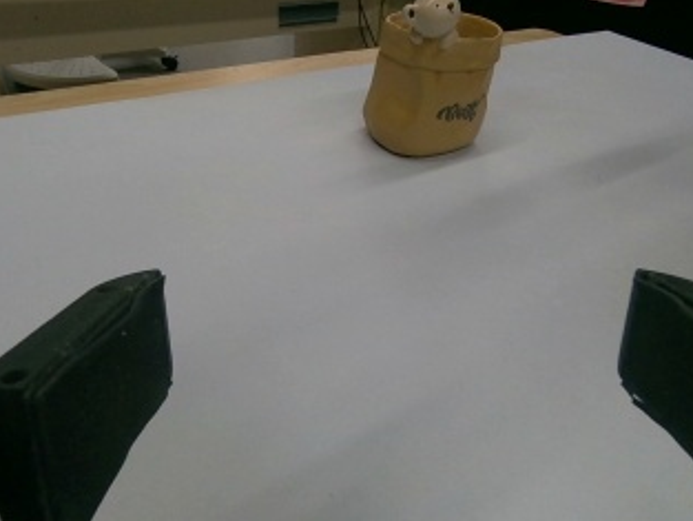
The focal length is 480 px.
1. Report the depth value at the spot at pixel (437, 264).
0.245 meters
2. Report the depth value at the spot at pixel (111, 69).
1.734 meters
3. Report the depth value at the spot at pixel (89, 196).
0.268 meters
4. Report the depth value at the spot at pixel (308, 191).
0.289 meters
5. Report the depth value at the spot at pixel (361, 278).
0.234 meters
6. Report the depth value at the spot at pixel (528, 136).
0.372 meters
